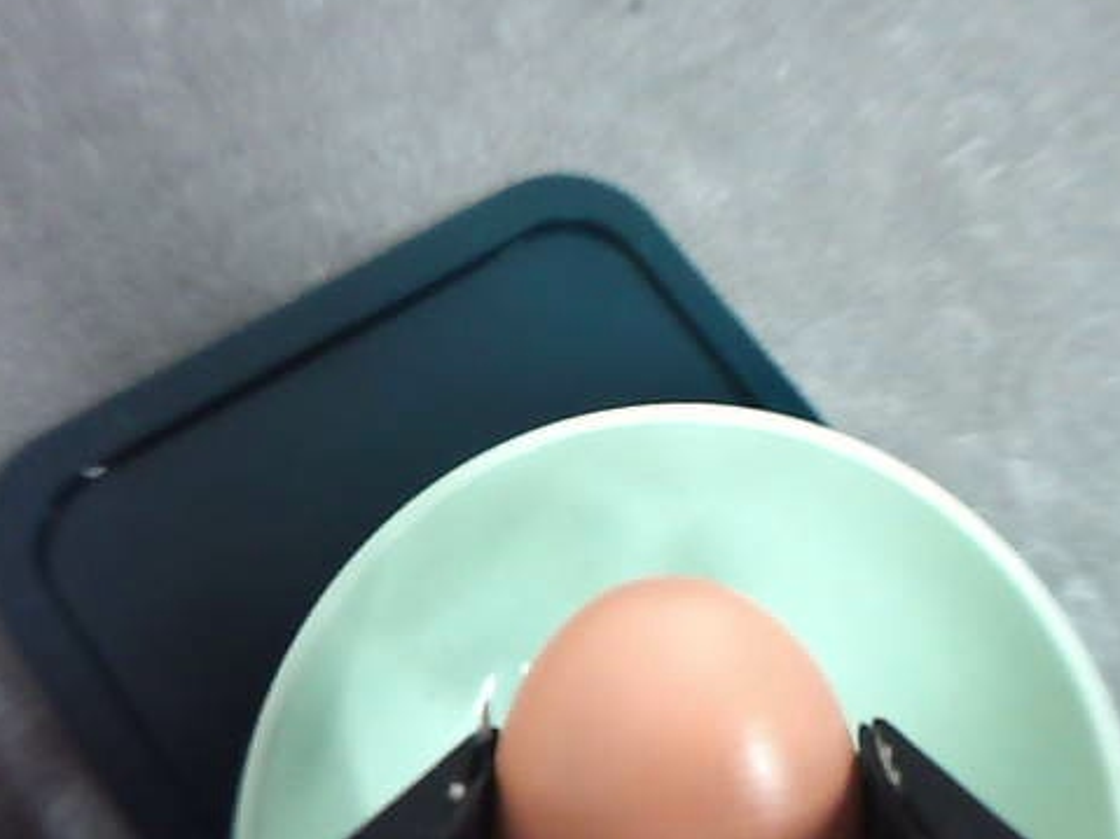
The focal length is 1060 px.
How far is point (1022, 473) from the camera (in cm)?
26.4
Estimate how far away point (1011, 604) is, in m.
0.184
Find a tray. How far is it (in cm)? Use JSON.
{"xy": [335, 461], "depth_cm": 23.4}
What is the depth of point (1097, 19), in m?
0.321
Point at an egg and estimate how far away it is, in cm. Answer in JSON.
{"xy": [681, 816], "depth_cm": 10.3}
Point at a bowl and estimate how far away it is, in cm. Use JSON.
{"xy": [941, 601], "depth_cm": 19.4}
